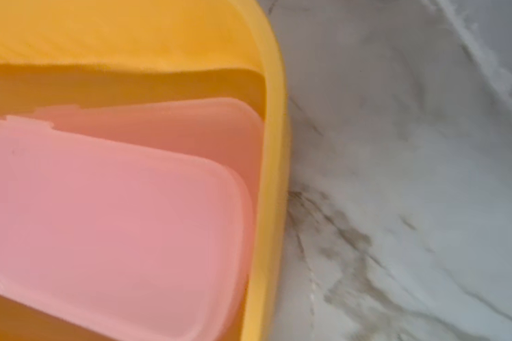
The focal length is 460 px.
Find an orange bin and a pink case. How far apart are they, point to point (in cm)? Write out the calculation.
Orange bin: at (134, 31), depth ~ 18.8 cm
Pink case: at (103, 231), depth ~ 18.2 cm
Difference in the image plane ~ 7.7 cm
Depth difference = 18.8 - 18.2 = 0.6 cm
Total distance = sqrt(difference in the image plane**2 + depth difference**2) = sqrt(7.7**2 + 0.6**2) = 7.7 cm
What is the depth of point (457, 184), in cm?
17.5
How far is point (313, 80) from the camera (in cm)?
19.7
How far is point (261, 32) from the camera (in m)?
0.138
